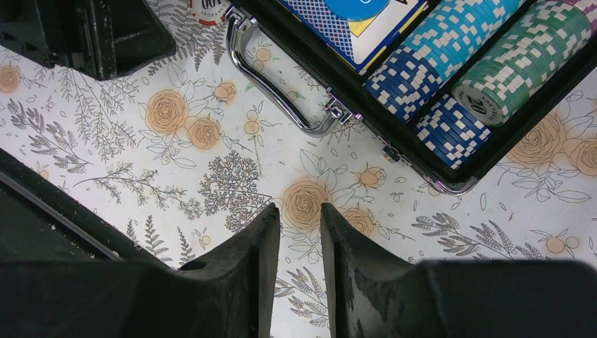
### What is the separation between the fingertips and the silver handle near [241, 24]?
Roughly 153mm

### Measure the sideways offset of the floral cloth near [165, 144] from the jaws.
119mm to the left

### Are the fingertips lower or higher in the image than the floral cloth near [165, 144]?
Lower

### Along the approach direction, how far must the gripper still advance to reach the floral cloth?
Roughly 108mm

